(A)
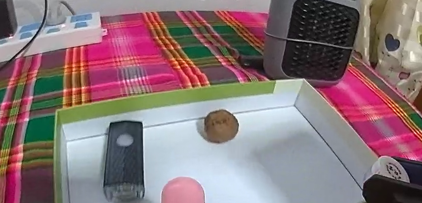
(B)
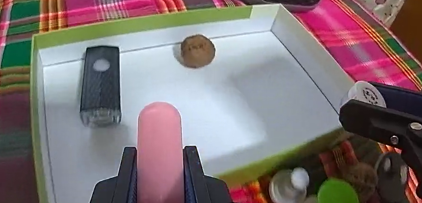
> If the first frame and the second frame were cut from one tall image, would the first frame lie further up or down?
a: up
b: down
a
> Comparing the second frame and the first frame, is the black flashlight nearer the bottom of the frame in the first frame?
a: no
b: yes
b
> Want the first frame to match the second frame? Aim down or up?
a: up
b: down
b
